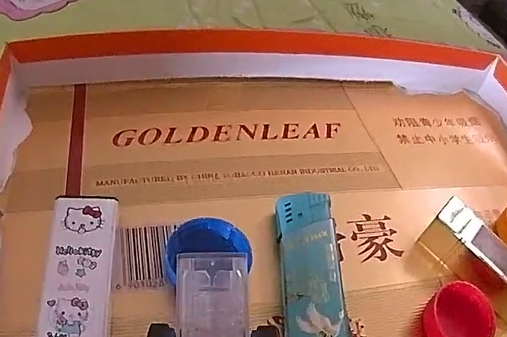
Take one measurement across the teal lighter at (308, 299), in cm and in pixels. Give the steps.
Actual size ~ 2.2 cm
Edges: (283, 303), (344, 295)
Apparent size = sqrt((344 - 283)**2 + (303 - 295)**2) = 62 px
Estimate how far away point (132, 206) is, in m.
0.19
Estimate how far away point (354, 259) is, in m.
0.18
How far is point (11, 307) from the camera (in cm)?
15.8
